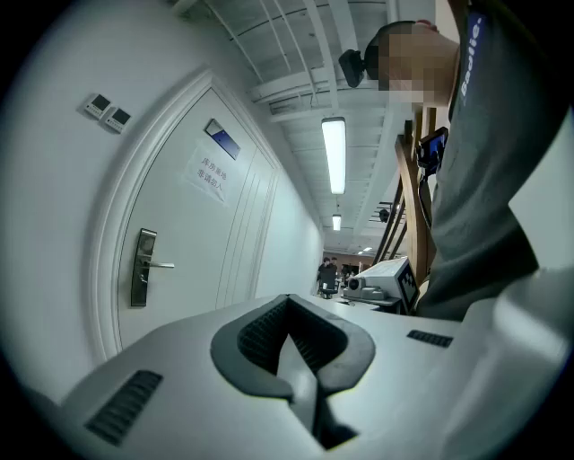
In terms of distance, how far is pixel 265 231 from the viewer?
49.59 inches

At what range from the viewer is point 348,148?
4.907 ft

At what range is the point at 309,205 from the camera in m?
2.820

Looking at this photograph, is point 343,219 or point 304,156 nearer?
point 304,156

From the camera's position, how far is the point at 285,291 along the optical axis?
1.909 meters

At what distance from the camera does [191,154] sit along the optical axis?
1.848ft

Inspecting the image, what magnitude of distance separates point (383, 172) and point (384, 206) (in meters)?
3.657

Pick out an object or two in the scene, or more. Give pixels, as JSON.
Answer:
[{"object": "lock plate", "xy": [142, 267]}]

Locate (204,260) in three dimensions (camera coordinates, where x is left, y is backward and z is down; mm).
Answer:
(482, -711, 179)

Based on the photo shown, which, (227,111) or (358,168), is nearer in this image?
(227,111)

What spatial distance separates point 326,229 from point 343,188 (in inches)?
99.21

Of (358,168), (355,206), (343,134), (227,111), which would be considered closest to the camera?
(227,111)

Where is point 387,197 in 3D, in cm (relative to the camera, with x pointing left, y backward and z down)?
(-304.0, -350.6, -98.0)

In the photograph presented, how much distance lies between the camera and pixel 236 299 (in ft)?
3.149

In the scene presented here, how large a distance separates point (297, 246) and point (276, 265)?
2.421 feet

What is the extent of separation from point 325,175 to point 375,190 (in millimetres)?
844

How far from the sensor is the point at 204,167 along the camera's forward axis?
0.648 metres

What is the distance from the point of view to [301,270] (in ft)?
8.513
